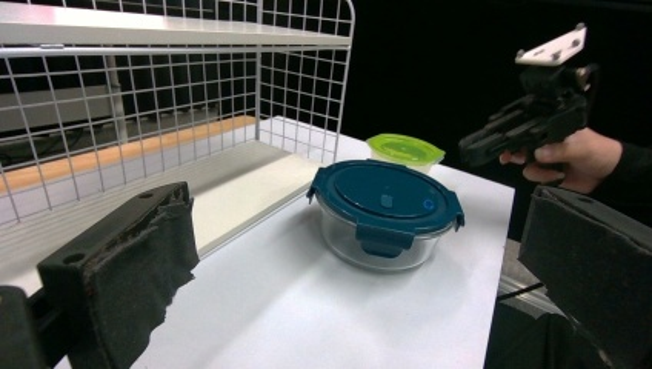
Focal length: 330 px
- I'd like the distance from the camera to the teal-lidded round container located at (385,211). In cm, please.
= 30.0
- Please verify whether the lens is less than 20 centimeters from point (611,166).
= No
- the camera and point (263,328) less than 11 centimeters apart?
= No
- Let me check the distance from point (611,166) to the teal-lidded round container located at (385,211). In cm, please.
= 27.9
